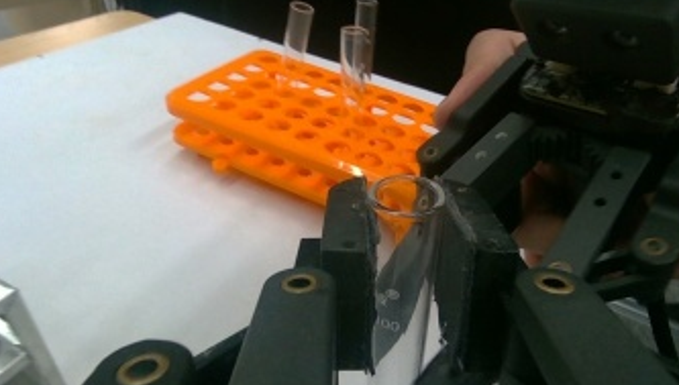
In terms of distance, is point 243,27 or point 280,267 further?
point 243,27

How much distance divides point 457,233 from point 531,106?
82mm

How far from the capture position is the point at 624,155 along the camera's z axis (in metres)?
0.124

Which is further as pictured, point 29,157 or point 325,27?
point 325,27

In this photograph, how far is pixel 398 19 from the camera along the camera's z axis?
1068 millimetres

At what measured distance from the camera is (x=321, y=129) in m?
0.305

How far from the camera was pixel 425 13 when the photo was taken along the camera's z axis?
3.371ft

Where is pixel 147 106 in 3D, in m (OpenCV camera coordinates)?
(-0.167, -0.075, 0.395)

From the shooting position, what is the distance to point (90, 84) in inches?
16.32

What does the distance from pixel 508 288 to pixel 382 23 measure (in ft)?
3.638

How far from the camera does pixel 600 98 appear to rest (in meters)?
0.130

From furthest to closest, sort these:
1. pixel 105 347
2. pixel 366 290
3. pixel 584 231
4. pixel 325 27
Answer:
1. pixel 325 27
2. pixel 105 347
3. pixel 584 231
4. pixel 366 290

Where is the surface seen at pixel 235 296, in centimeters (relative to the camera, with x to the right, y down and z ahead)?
(-5.8, 5.9, 24.8)

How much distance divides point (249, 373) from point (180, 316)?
198 mm

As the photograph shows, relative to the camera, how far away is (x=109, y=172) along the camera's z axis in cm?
32.0

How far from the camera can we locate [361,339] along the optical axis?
8.4 cm

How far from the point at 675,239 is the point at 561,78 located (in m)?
0.060

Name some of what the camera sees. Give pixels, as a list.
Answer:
- upright clear test tube (400,300)
